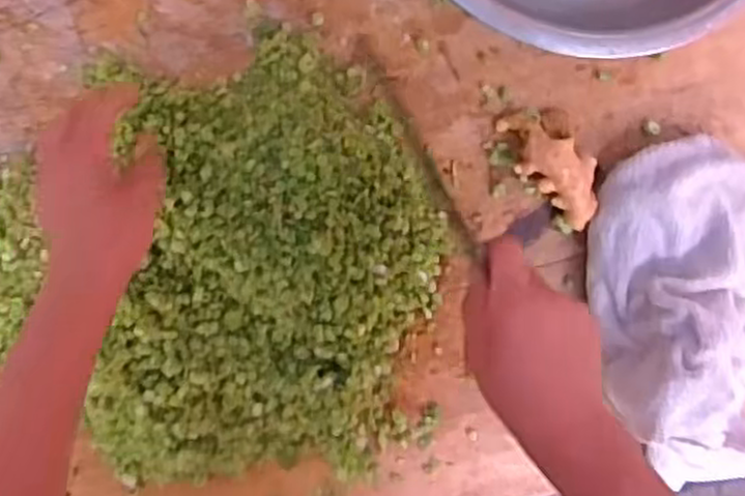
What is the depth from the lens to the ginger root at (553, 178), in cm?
64.8
